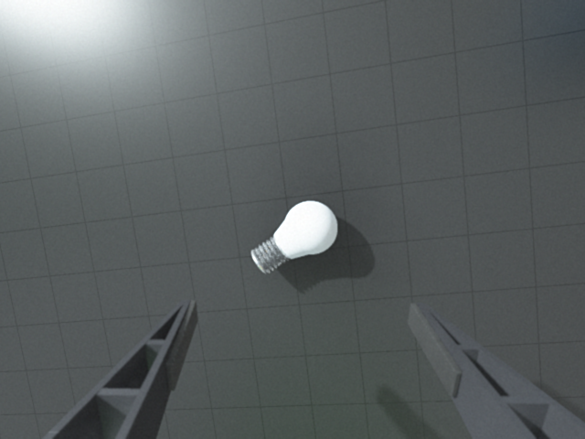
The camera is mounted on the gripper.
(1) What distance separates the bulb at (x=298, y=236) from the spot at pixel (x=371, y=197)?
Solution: Approx. 4.3 centimeters
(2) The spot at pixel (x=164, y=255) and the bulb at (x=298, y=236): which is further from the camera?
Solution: The spot at pixel (x=164, y=255)
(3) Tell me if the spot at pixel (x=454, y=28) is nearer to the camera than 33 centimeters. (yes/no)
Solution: Yes
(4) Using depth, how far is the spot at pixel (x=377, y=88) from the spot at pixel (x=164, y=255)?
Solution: Approx. 13.4 centimeters
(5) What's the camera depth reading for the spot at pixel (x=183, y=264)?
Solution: Approx. 19.0 centimeters
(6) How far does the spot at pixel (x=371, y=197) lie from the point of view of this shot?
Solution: Approx. 18.0 centimeters
